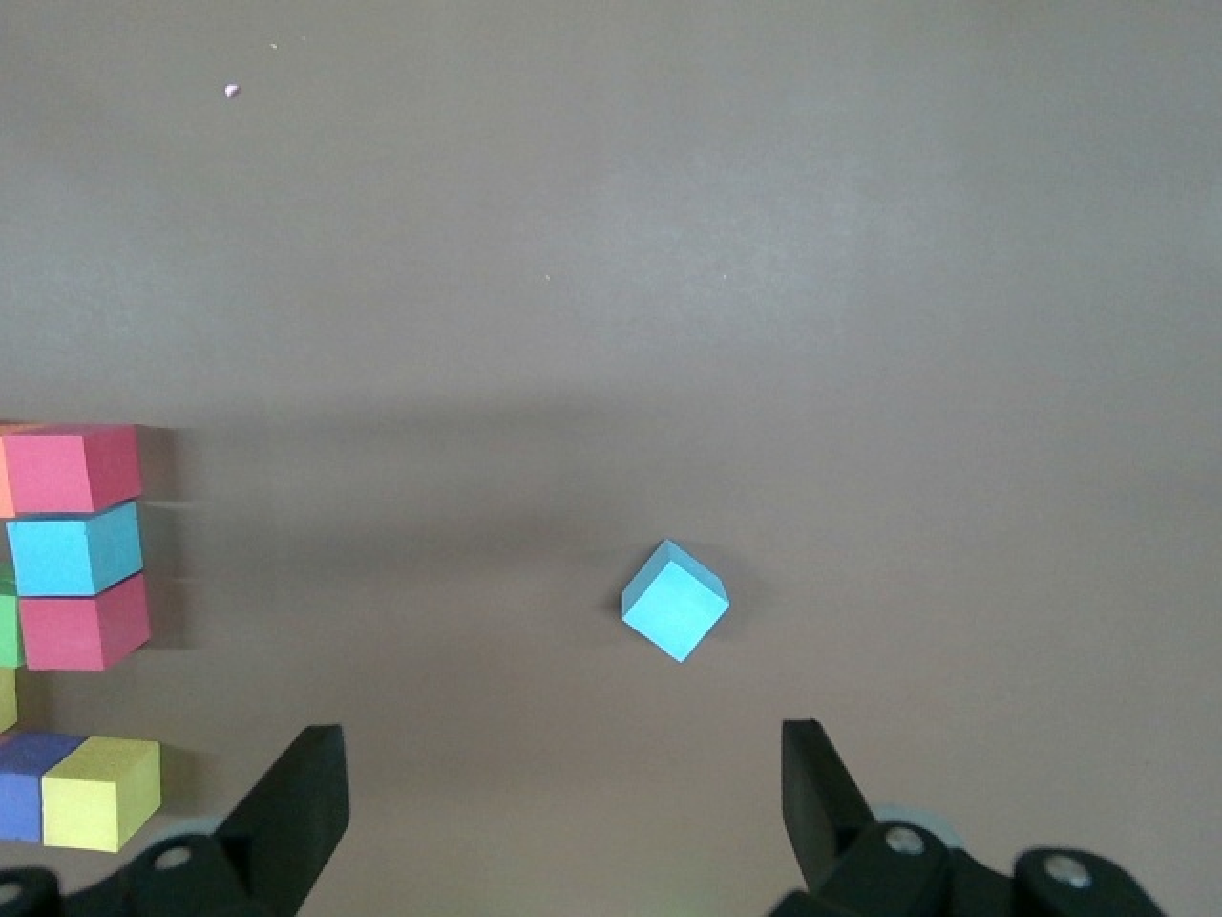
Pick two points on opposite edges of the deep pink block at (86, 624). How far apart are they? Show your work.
Physical span ≈ 5.6 cm
Endpoints: (81, 599), (95, 668)
Span in the image = √((95 − 81)² + (668 − 599)²) = 70 px
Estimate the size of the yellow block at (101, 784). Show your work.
Physical span ≈ 8.8 cm
Endpoints: (101, 738), (101, 849)
Span in the image = 849 − 738 = 111 px
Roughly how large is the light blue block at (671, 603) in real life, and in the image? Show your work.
Physical span ≈ 7.0 cm
Endpoints: (645, 636), (701, 566)
Span in the image = √((701 − 645)² + (636 − 566)²) = 90 px
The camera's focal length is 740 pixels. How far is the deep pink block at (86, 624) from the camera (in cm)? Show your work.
Distance = focal length × physical span ÷ span in the image = 740 × 5.6 ÷ 70 = 59.2 cm
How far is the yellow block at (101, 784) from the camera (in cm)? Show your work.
Distance = focal length × physical span ÷ span in the image = 740 × 8.8 ÷ 111 = 58.7 cm
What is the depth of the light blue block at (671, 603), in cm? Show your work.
Distance = focal length × physical span ÷ span in the image = 740 × 7.0 ÷ 90 = 57.6 cm
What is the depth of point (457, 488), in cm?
60.5
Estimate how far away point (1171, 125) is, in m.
0.548
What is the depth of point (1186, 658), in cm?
62.6
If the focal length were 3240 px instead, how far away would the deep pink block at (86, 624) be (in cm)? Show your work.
Distance = focal length × physical span ÷ span in the image = 3240 × 5.6 ÷ 70 = 259.2 cm
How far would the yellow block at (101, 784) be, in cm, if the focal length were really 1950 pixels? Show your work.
Distance = focal length × physical span ÷ span in the image = 1950 × 8.8 ÷ 111 = 154.6 cm
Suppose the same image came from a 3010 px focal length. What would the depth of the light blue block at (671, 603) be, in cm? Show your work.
Distance = focal length × physical span ÷ span in the image = 3010 × 7.0 ÷ 90 = 234.1 cm
